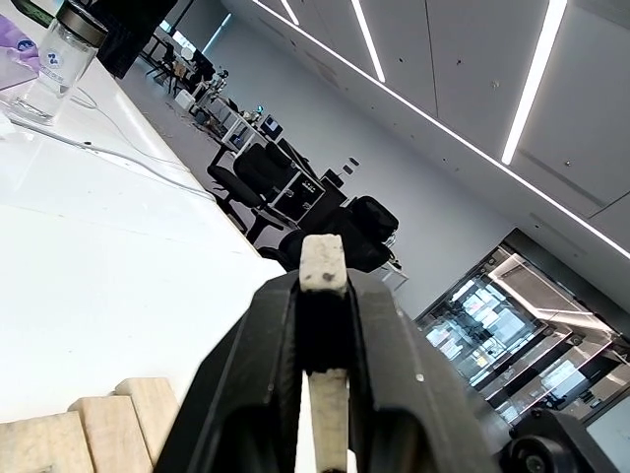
Question: Is point x=342, y=289 or is point x=102, y=218 the farther one from the camera?
Answer: The more distant is point x=102, y=218.

Question: Is point x=42, y=142 or is point x=89, y=262 the farther one from the camera?
Answer: The more distant is point x=42, y=142.

Question: Is point x=23, y=192 or is point x=324, y=386 the farther one from the camera?
Answer: The more distant is point x=23, y=192.

Question: how far between point x=324, y=386 and point x=89, y=262
Answer: About 0.364 metres, straight-line.

Question: What's the depth to point x=32, y=325?
Answer: Somewhere near 0.241 metres.

Question: Any idea how far point x=32, y=325 is from point x=42, y=142?
Answer: Just about 0.364 metres.

Question: How far do you reckon point x=342, y=289 is from point x=102, y=218?
Answer: Somewhere around 0.462 metres.

